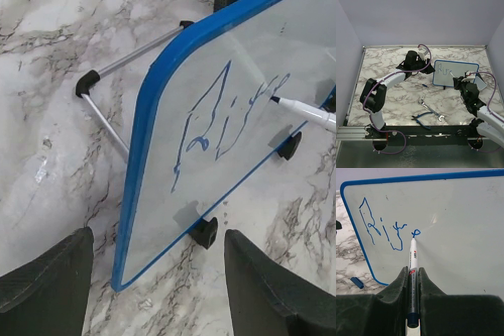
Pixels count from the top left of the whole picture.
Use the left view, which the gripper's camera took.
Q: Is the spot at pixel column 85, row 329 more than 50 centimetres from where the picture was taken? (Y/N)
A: N.
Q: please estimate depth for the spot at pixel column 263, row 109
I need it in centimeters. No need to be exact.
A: 23
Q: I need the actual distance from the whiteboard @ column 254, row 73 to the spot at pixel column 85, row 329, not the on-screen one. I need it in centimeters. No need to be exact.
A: 21
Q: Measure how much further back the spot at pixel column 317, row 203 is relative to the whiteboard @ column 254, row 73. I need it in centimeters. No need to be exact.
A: 25
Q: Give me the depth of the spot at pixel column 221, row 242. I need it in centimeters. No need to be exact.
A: 35
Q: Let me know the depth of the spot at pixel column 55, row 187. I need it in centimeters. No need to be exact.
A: 30
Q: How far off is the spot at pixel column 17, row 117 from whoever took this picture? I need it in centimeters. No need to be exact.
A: 30
